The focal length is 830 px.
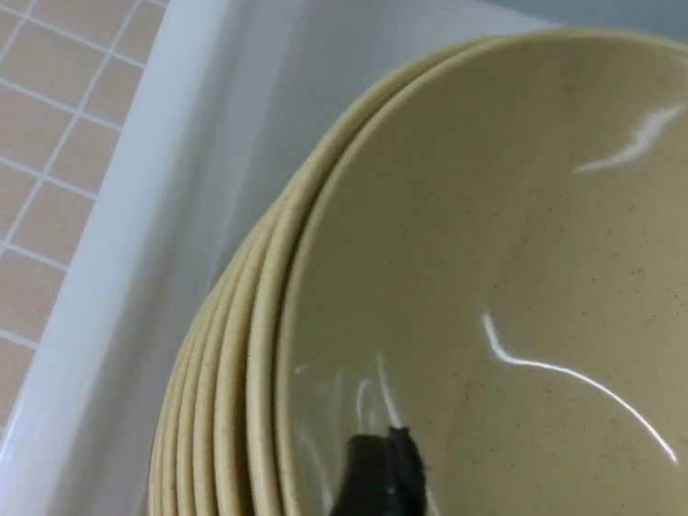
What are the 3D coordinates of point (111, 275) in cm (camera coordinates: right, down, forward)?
(-7.4, 0.5, 26.4)

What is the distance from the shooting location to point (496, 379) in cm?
27.5

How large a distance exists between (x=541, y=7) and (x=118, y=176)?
29.5 cm

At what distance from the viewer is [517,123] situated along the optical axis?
243mm

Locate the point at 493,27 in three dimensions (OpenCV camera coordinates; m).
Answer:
(0.083, -0.129, 0.481)

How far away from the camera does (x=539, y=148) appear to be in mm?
253

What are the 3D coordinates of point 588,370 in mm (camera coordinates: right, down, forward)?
(81, 38, 282)

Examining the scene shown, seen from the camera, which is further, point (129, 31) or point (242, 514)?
point (129, 31)

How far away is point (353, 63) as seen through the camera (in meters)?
0.46

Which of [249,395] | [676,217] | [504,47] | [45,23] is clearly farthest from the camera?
[45,23]

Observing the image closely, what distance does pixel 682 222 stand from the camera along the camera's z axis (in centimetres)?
26.9

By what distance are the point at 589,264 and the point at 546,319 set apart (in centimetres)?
2.2

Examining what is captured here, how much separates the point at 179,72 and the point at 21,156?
179 millimetres

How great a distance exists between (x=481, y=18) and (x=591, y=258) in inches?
9.81

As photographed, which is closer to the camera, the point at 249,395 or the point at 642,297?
the point at 249,395

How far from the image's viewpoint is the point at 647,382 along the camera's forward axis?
0.28 metres

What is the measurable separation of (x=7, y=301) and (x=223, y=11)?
190 millimetres

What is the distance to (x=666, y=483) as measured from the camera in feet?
0.90

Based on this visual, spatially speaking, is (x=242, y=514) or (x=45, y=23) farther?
(x=45, y=23)

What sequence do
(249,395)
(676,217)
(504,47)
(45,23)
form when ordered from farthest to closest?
(45,23)
(676,217)
(504,47)
(249,395)

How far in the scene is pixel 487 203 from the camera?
0.842 ft

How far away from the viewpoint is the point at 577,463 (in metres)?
0.27
